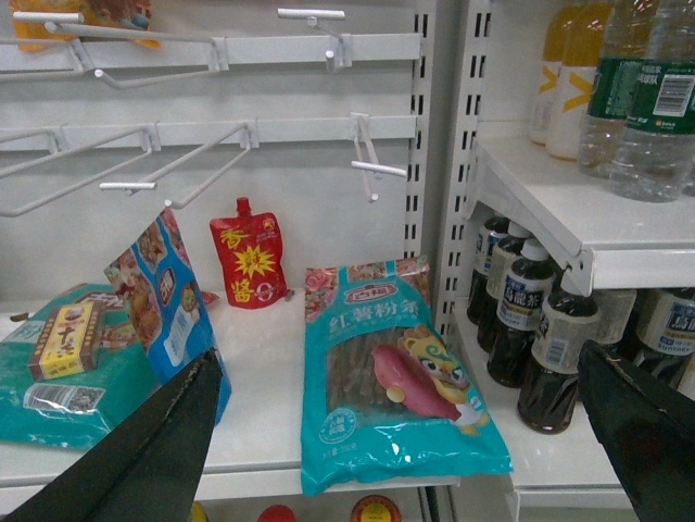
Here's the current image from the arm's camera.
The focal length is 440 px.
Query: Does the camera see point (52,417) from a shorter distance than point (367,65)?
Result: yep
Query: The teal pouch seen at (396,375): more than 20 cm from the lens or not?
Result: yep
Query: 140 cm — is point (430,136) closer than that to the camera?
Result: yep
